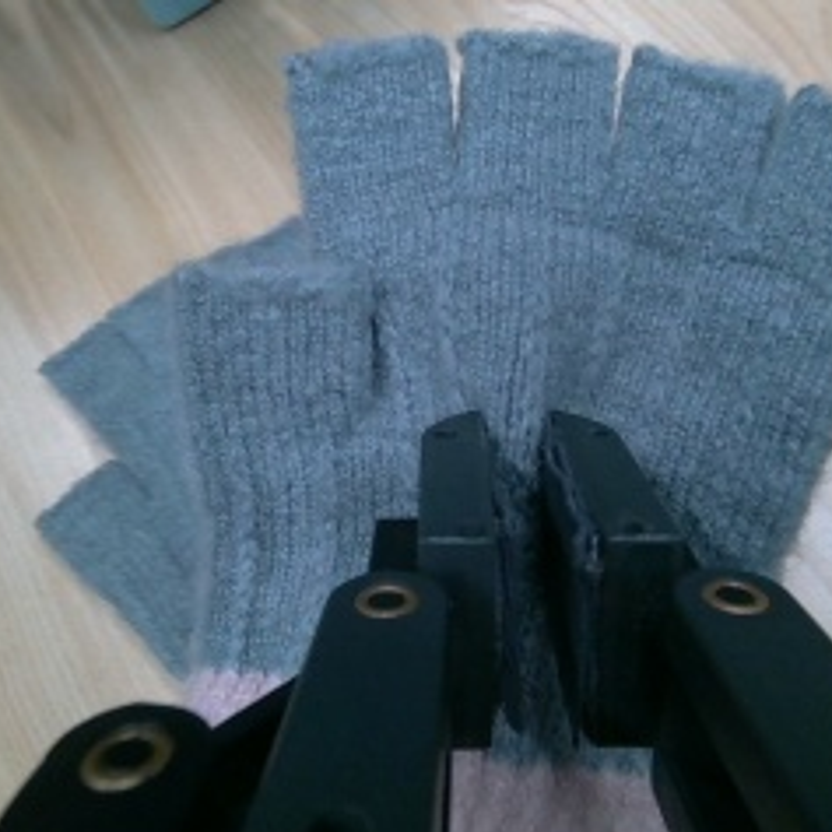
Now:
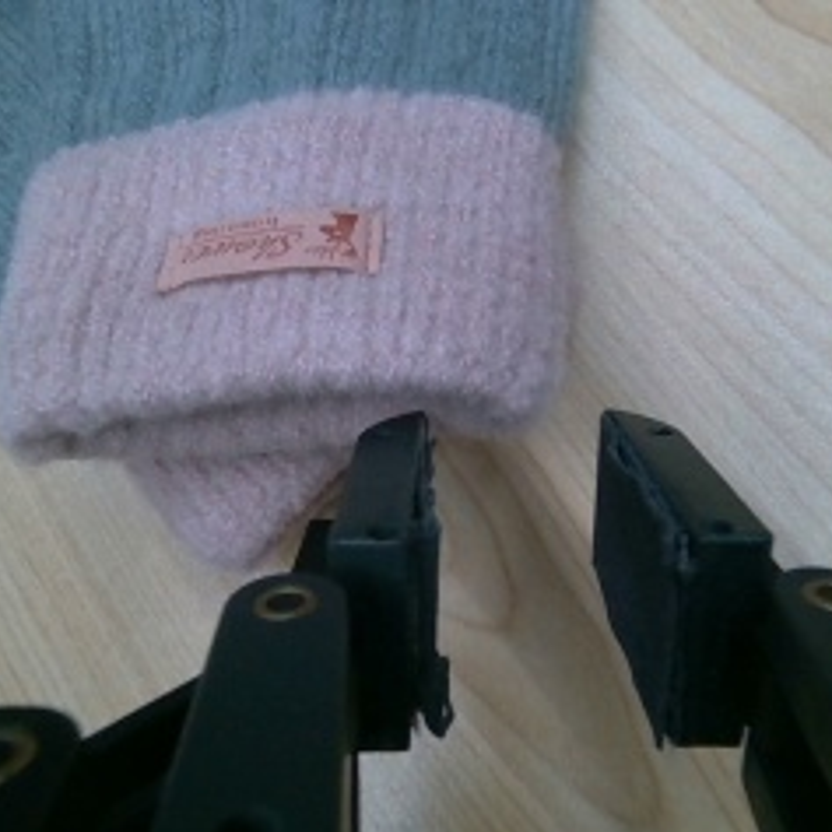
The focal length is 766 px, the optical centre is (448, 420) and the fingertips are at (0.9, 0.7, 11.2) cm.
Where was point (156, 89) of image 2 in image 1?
[261, 470]
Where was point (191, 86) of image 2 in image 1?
[290, 461]
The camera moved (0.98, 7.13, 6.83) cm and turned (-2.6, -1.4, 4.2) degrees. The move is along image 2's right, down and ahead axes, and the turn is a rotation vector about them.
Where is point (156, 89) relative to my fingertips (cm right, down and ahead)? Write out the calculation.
In image 1: (261, 470)
Lens distortion: small
Corrected for the turn = (261, 470) rotated by (2.6, 1.4, -4.2) degrees = (284, 448)
Shift in y = 448 - 89 = 359 px
Pixels from centre = 448 - 420 = 28 px
Depth = (focal length * move down - pixels from centre * move ahead) / shift = (766 * 7.13 - 28 * 6.83) / 359 = (5461.58 - 191.24) / 359 = 5270.34 / 359 = 14.7 cm
Right of the camera = (x - centre x) * depth / focal length = (156 - 448) * 14.7 / 766 = -5.6 cm
Down from the camera = (y - centre y) * depth / focal length = (89 - 420) * 14.7 / 766 = -6.4 cm
Offset = (right, down, depth) - fingertips = (-5.6, -6.4, 14.7) - (0.9, 0.7, 11.2) = (-6.5, -7.1, 3.5) cm
Between the fingers? no
